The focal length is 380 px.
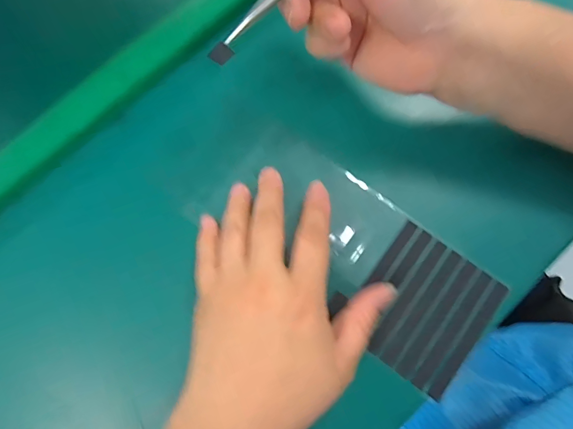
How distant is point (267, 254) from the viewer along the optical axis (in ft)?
0.712

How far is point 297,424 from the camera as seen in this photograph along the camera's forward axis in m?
0.187

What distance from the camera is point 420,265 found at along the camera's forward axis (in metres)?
0.266

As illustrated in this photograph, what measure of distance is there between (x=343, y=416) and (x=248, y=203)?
6.14 inches

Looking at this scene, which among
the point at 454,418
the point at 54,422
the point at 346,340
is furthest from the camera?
the point at 54,422

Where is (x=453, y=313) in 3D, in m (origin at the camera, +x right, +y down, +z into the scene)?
(0.116, 0.069, 0.261)

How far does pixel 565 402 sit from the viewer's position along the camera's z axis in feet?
0.681

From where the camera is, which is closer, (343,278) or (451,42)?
(451,42)

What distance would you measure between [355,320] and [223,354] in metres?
0.078

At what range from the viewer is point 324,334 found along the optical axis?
0.667 ft

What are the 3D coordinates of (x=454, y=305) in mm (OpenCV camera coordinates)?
(117, 63, 262)

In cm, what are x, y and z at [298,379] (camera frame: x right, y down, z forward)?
(0.6, 8.3, 18.9)

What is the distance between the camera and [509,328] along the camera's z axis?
34.9 centimetres

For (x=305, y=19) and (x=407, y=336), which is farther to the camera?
(x=407, y=336)

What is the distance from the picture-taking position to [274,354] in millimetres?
190

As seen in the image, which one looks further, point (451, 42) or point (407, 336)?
point (407, 336)

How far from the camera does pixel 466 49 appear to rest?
19.3 cm

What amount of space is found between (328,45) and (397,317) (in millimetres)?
181

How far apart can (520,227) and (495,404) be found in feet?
0.450

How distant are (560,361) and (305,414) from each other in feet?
0.759

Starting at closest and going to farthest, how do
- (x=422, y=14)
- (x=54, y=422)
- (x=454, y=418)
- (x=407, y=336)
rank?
(x=422, y=14)
(x=407, y=336)
(x=454, y=418)
(x=54, y=422)

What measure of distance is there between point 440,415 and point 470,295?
10.5 centimetres

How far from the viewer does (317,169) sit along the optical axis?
288mm
